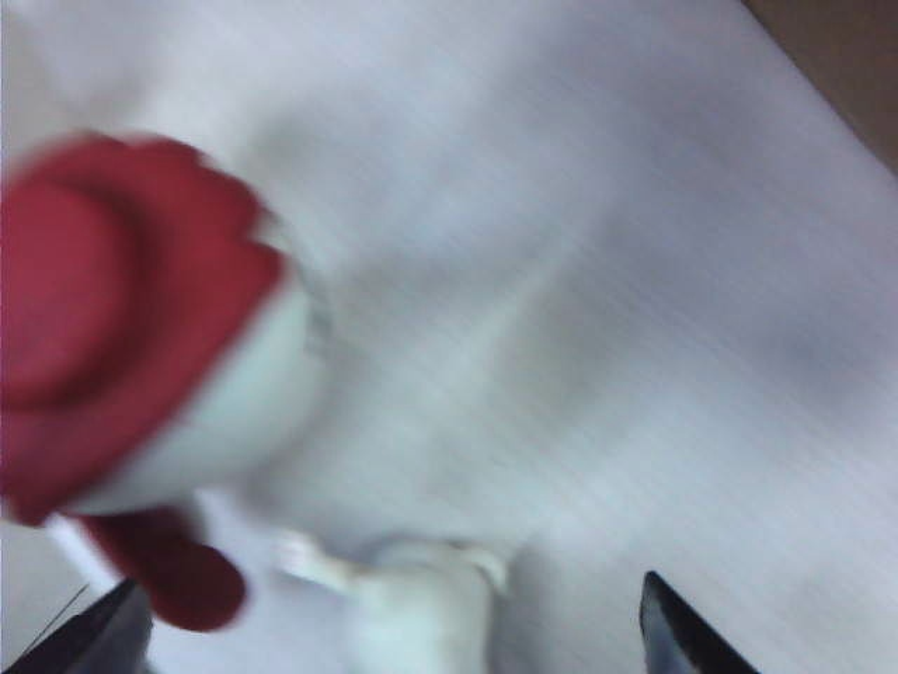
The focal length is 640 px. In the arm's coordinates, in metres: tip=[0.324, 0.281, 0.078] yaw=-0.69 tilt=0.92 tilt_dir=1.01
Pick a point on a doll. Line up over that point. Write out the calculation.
Doll: at (420, 604)
Where the gripper would land: (450, 581)
Offset right in the image ~ -0.007 m
Offset up in the image ~ -0.004 m
Image right, in the arm's axes = (cos(yaw), sin(yaw)) = (cos(-0.69), sin(-0.69)) = (0.771, -0.637)
Image up, in the arm's axes = (-sin(yaw), cos(yaw)) = (0.637, 0.771)
Move = offset right * image right + offset up * image up = -0.007 * (0.771, -0.637) + (-0.004) * (0.637, 0.771) = (-0.008, 0.001) m
Target = tip + move = (0.324, 0.281) + (-0.008, 0.001) = (0.316, 0.282) m
Length of the move = sqrt((-0.008)**2 + 0.001**2) = 0.008 m
Lined up before the move (within 0.02 m)? 0.008 < 0.02, so yes
